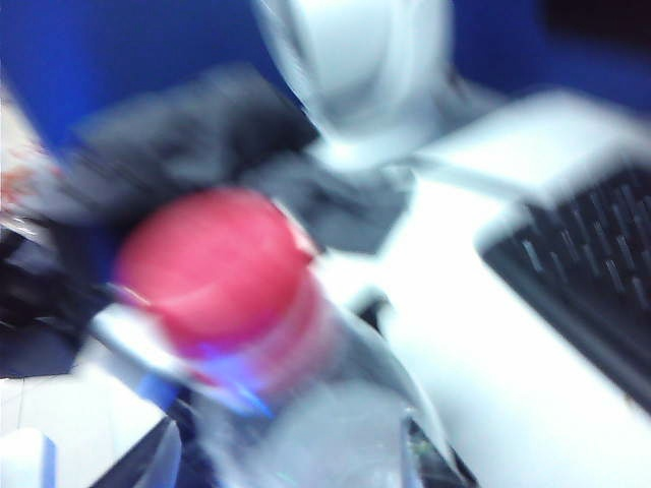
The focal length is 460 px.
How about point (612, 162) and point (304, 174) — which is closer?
point (612, 162)

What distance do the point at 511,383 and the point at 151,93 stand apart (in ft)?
1.809

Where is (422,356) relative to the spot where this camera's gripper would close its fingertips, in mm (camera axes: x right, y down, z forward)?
(73, 42, 227)

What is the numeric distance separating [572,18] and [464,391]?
26.5cm

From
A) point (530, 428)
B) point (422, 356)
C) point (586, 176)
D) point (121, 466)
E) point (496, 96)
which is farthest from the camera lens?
point (496, 96)

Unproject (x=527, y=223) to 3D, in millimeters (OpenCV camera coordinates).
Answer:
(149, -15, 354)

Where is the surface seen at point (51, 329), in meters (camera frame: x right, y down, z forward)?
(-0.125, 0.039, 0.208)

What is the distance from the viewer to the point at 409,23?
45.3cm

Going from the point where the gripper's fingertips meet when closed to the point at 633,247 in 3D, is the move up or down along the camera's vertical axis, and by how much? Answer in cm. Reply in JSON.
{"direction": "up", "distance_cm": 3.4}

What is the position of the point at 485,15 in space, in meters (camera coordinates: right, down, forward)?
(0.204, -0.300, 0.615)

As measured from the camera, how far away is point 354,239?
1.368 feet

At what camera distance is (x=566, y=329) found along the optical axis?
11.61 inches

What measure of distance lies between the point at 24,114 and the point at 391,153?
17.51 inches

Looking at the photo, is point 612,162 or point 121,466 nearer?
point 121,466

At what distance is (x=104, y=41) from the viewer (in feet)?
1.826

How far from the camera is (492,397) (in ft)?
0.949

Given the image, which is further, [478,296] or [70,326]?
[478,296]

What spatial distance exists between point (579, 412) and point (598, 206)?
0.152 metres

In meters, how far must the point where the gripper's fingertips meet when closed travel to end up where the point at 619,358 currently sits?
0.247

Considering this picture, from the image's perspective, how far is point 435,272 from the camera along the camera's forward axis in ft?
1.231

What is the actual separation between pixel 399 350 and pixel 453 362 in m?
0.039

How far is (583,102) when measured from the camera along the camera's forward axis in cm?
50.5

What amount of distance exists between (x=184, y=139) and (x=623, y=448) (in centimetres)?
42.3

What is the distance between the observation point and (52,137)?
1.932 ft

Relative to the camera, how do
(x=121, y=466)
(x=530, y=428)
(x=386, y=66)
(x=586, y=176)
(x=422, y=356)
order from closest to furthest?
(x=121, y=466) < (x=530, y=428) < (x=422, y=356) < (x=586, y=176) < (x=386, y=66)

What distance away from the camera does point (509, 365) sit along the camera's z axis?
0.987ft

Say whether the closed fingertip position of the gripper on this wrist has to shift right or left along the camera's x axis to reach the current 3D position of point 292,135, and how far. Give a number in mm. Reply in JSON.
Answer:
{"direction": "left", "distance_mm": 37}
